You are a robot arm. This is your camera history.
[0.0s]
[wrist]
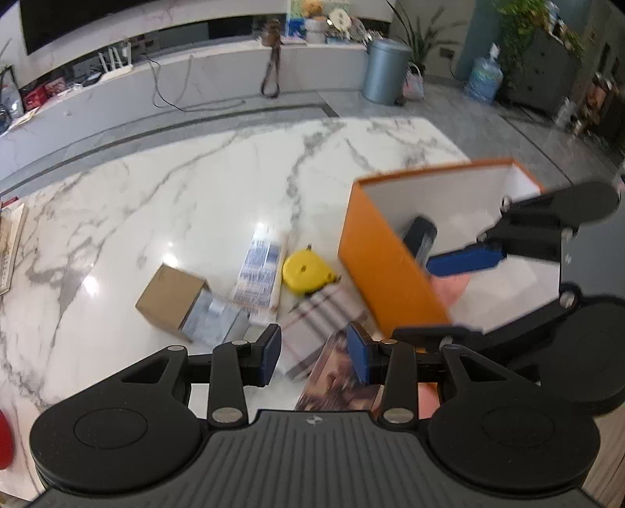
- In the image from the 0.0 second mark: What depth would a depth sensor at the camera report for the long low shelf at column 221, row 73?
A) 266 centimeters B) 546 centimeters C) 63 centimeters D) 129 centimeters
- D) 129 centimeters
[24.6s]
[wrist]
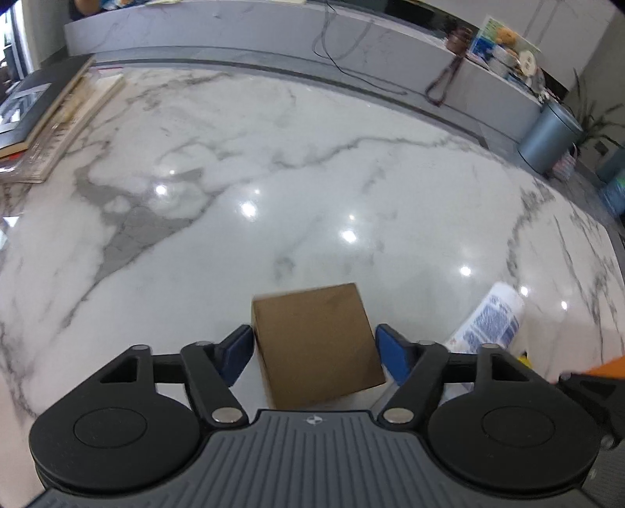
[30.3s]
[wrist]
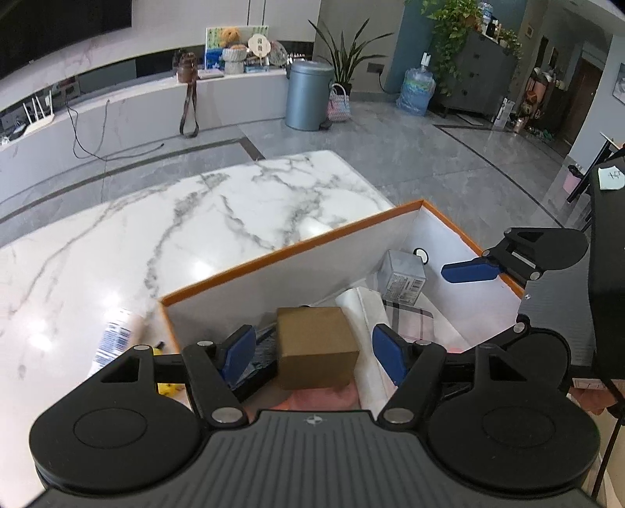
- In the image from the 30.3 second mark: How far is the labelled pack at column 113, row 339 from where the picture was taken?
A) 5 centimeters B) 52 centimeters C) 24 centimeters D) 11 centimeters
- C) 24 centimeters
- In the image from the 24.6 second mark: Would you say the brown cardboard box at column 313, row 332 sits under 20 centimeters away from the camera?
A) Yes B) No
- A) Yes
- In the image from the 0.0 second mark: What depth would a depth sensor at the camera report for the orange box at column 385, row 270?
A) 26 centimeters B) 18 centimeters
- A) 26 centimeters
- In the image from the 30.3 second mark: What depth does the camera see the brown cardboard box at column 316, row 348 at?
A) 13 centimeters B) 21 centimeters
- B) 21 centimeters
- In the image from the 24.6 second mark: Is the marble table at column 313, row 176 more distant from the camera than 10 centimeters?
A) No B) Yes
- B) Yes
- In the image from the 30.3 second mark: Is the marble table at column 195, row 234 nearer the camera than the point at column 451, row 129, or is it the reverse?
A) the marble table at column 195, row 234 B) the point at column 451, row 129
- A) the marble table at column 195, row 234
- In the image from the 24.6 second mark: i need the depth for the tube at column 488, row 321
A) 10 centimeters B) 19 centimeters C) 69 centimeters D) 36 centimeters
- B) 19 centimeters
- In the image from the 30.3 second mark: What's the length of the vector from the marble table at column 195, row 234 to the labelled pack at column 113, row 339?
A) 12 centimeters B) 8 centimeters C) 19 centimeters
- C) 19 centimeters
